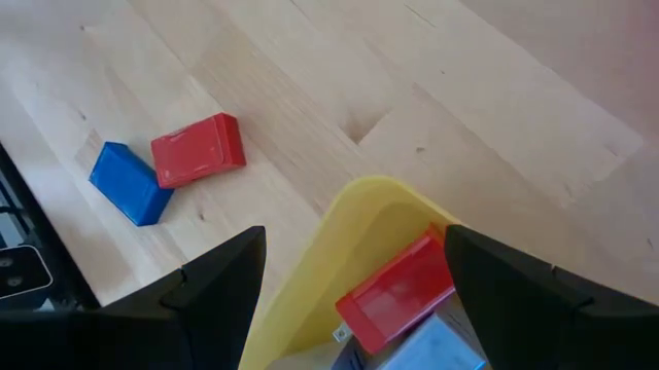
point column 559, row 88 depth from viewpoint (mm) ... 164
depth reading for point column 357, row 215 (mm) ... 195
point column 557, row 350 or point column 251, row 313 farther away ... point column 251, row 313
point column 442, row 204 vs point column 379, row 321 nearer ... point column 379, row 321
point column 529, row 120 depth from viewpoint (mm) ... 168
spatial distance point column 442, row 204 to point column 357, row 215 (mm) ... 47
